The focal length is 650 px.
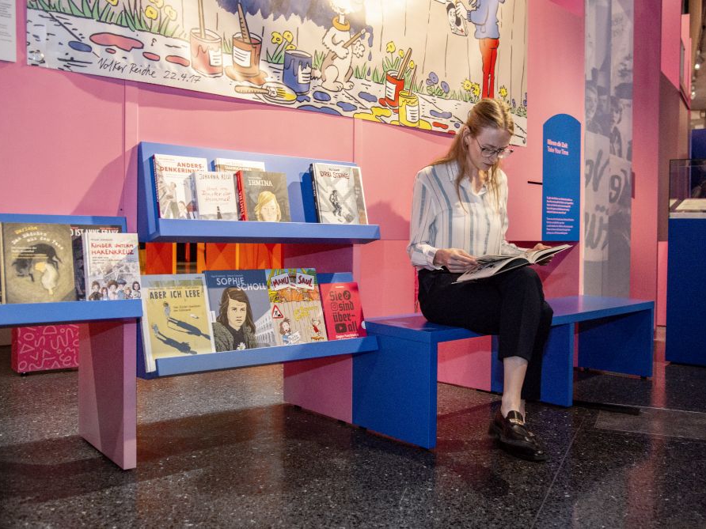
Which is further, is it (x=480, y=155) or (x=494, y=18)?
(x=494, y=18)

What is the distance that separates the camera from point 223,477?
6.51 feet

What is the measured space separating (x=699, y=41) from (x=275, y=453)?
967 cm

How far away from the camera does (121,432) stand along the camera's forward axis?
202 cm

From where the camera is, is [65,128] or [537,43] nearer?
[65,128]

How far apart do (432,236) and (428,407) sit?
690 millimetres

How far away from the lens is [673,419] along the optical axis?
2.74 meters

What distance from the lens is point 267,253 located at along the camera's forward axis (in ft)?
17.7

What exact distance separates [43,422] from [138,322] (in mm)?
921

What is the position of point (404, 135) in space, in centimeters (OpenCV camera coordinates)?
(25, -61, 306)

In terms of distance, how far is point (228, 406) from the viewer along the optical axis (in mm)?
2902

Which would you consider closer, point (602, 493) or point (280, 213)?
point (602, 493)

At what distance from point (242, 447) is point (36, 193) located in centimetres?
108

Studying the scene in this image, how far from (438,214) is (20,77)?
4.89ft

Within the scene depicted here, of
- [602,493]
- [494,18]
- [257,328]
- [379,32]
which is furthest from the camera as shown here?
[494,18]

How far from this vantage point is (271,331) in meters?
2.25

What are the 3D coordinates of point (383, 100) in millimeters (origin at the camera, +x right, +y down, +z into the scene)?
(138, -742, 2928)

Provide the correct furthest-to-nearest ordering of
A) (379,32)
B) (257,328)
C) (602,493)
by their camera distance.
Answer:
(379,32) → (257,328) → (602,493)

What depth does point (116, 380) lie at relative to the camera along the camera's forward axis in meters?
2.04

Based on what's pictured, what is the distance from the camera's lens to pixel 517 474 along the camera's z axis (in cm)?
204

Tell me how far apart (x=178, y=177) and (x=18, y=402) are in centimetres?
152

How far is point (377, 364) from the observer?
95.6 inches

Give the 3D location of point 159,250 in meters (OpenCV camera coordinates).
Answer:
(-1.39, -0.10, 4.67)
